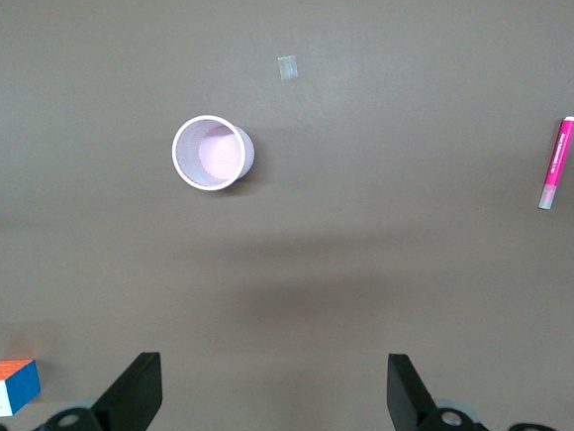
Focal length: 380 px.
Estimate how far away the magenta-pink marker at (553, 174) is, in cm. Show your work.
True size ≈ 12.9 cm
Opposite edges: (544, 208), (570, 117)
Size in pixels = √((570 − 544)² + (208 − 117)²) = 95 px
Depth = focal length × true size / size in pixels = 380 × 12.9 / 95 = 51.6 cm
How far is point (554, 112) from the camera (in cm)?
52.4
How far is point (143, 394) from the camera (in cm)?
13.4
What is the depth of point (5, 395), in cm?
56.3
